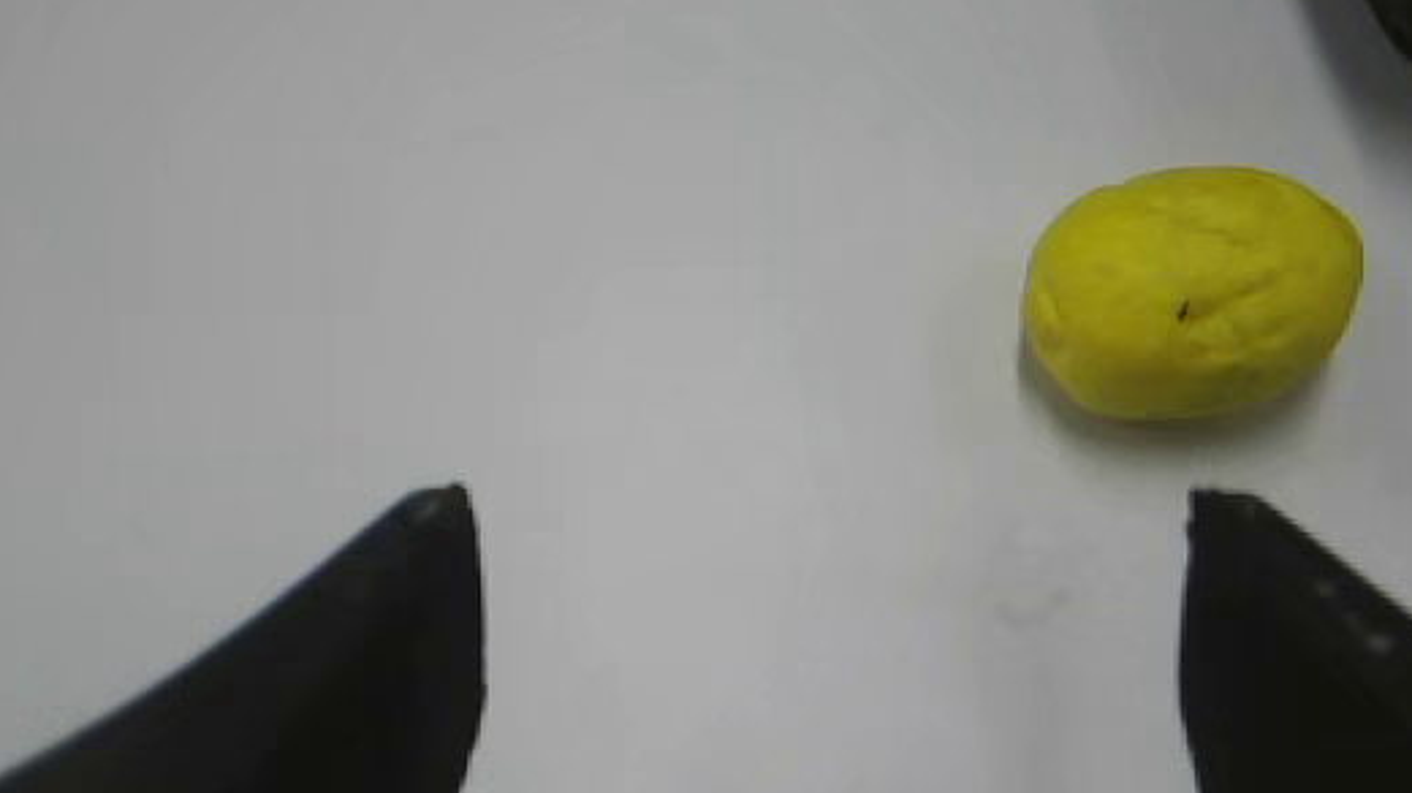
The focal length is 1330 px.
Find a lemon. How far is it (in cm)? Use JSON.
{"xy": [1193, 289], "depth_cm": 31.3}
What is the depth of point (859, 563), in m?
0.339
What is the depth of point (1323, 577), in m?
0.099
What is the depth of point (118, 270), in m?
0.383
